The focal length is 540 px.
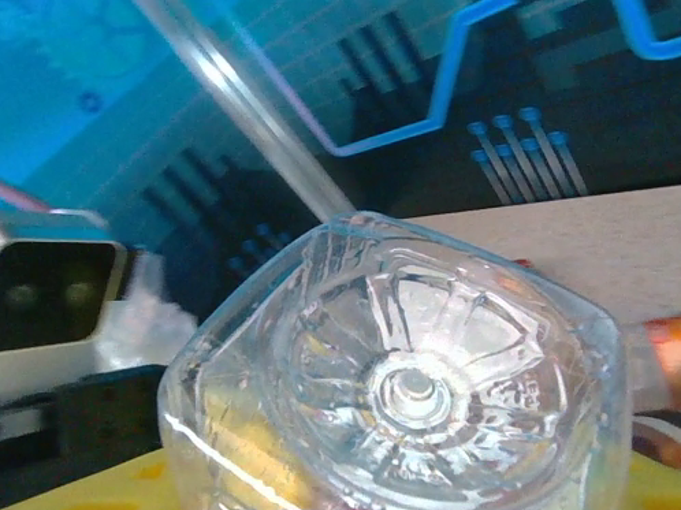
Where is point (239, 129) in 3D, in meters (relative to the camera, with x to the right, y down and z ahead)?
(-0.157, -0.198, 0.861)

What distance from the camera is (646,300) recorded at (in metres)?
0.478

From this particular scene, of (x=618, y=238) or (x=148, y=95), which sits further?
(x=148, y=95)

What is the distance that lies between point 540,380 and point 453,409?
0.014 meters

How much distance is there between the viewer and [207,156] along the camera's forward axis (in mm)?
826

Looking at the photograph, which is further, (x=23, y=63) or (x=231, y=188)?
(x=231, y=188)

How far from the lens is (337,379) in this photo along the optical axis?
8.1cm

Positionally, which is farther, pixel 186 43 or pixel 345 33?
pixel 186 43

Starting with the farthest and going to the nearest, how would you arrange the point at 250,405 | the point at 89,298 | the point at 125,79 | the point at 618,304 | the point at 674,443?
the point at 125,79
the point at 618,304
the point at 674,443
the point at 89,298
the point at 250,405

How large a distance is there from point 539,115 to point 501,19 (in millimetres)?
116

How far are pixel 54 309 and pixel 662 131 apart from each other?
565mm

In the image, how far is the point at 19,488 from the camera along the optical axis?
0.181 m

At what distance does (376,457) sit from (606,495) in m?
0.030

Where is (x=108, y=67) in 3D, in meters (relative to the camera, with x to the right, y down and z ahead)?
(-0.312, -0.252, 0.743)

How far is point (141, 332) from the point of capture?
1.542 feet

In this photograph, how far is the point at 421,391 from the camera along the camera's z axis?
0.257ft

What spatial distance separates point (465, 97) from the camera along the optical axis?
0.637m

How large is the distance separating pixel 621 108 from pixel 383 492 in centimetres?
57.8

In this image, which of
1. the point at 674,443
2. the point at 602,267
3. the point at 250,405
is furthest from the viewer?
the point at 602,267

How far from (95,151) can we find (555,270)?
23.71 inches

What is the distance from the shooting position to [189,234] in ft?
2.629

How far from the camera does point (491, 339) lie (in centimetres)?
8.2

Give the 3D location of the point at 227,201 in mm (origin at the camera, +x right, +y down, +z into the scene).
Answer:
(-174, -82, 843)
